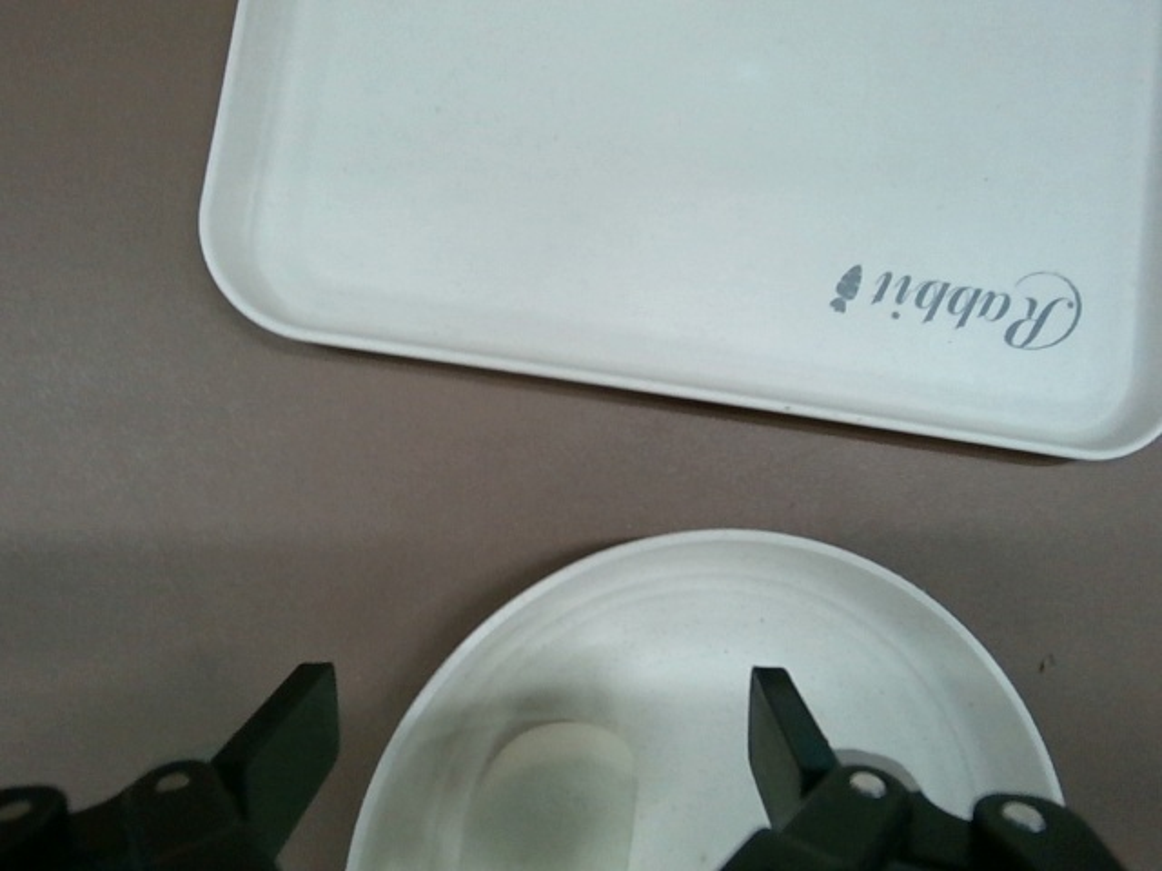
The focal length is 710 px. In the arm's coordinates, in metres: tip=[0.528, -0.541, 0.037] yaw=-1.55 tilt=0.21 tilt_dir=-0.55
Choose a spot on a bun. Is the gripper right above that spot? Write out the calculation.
Bun: at (554, 797)
Where the gripper would land: (537, 679)
Gap right in the picture ≈ 0.003 m
Gap up in the picture ≈ -0.027 m
Picture right, in the arm's axes = (cos(yaw), sin(yaw)) = (cos(-1.55), sin(-1.55)) = (0.021, -1.000)
Picture up, in the arm's axes = (-sin(yaw), cos(yaw)) = (1.000, 0.021)
Move = gap right × picture right + gap up × picture up = 0.003 × (0.021, -1.000) + (-0.027) × (1.000, 0.021) = (-0.027, -0.004) m
New position = tip + move = (0.528, -0.541) + (-0.027, -0.004) = (0.501, -0.545) m
Distance to move = √((-0.027)² + (-0.004)²) = 0.027 m
Lined up (within 0.02 m)? 0.027 ≥ 0.02, so no
